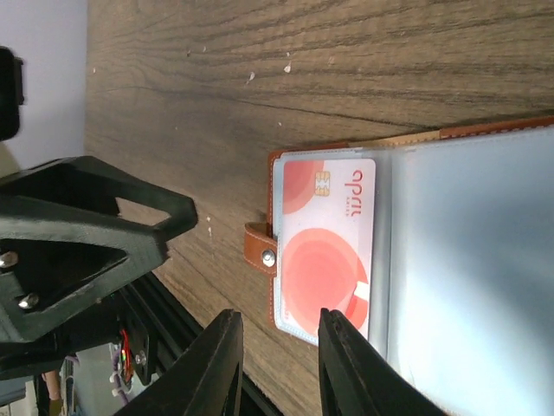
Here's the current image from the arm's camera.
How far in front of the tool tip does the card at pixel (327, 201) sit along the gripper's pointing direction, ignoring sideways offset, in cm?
Looks like 7.2 centimetres.
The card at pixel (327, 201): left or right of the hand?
Should be right.
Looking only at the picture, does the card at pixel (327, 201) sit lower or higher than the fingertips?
The card at pixel (327, 201) is higher in the picture.
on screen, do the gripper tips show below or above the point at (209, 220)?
In the frame, the gripper tips are below the point at (209, 220).
